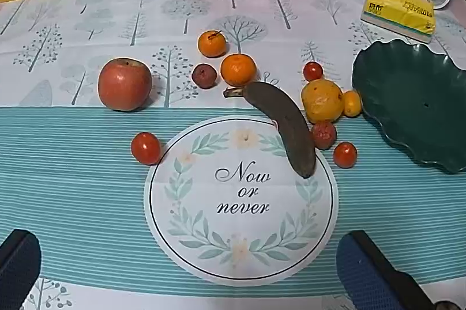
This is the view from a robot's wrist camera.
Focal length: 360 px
1. To pick up the large red apple at <124, 84>, how wide is it across?
a. 14 mm
b. 136 mm
c. 31 mm
d. 64 mm
d. 64 mm
2. Which sits further from the lens, the white floral plate at <230, 211> or the large red apple at <124, 84>?
a. the white floral plate
b. the large red apple
b. the large red apple
